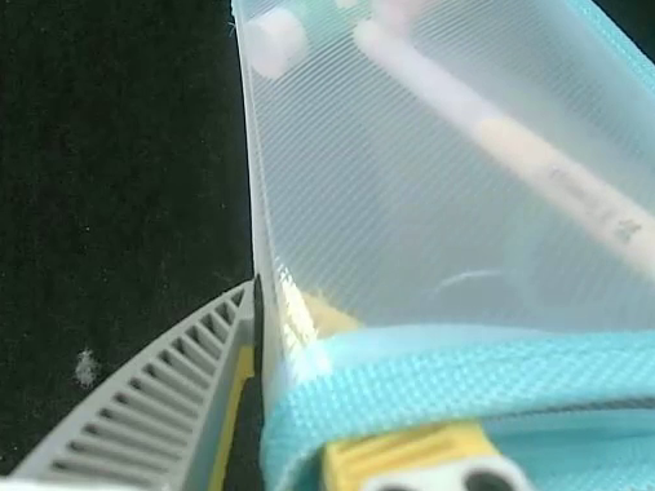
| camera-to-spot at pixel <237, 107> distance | 235 mm |
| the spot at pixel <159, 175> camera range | 231 mm |
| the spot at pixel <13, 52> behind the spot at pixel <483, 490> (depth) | 160 mm |
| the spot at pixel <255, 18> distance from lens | 221 mm |
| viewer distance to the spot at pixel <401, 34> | 225 mm |
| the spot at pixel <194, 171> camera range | 232 mm |
